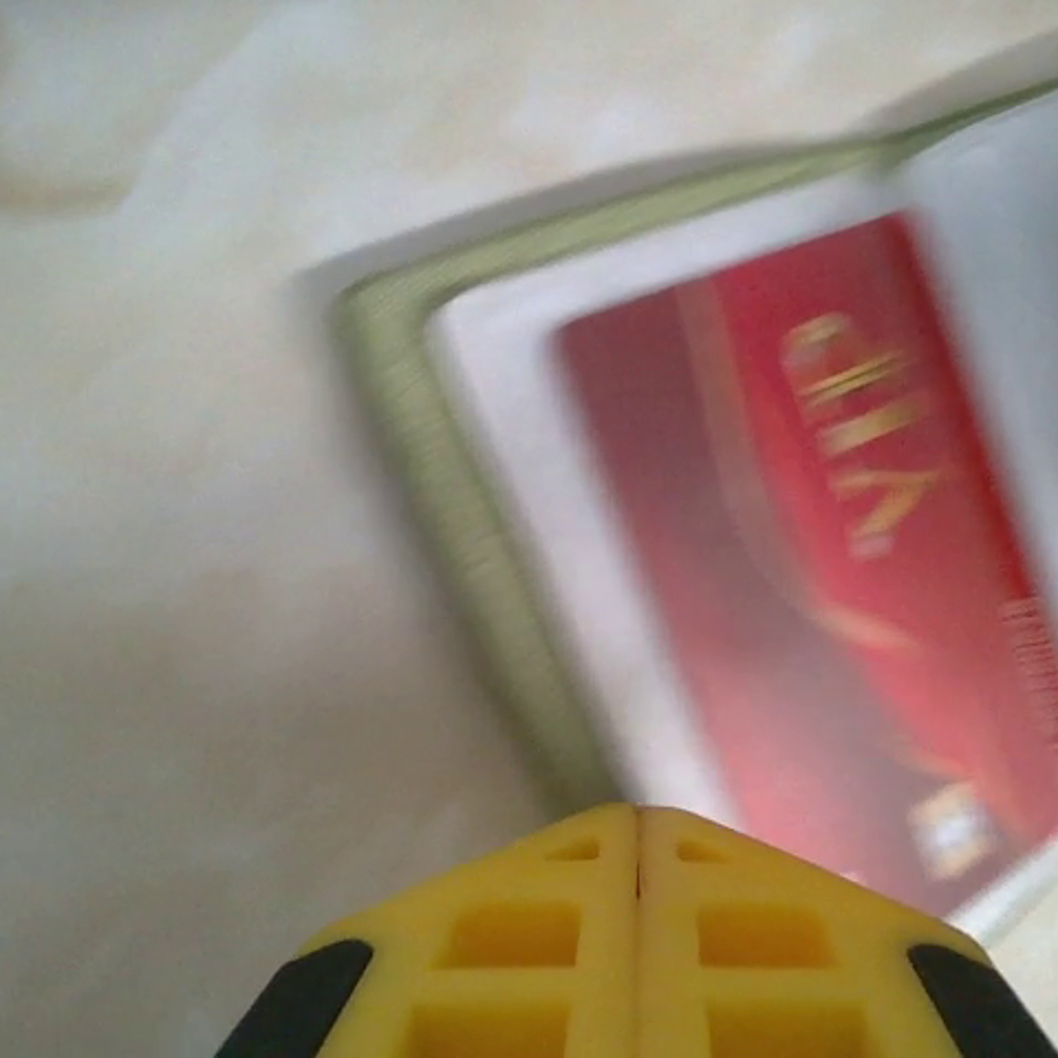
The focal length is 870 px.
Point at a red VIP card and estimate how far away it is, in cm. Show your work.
Location: (774, 408)
Edges: (725, 270), (958, 904)
Apparent span = sqrt((958 - 725)^2 + (904 - 270)^2) = 675 px
Physical span: about 8.4 cm
Distance from the camera = focal length * physical span / apparent span = 870 * 8.4 / 675 = 10.8 cm
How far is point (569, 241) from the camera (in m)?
0.101
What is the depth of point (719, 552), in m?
0.098
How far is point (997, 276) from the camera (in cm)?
11.6
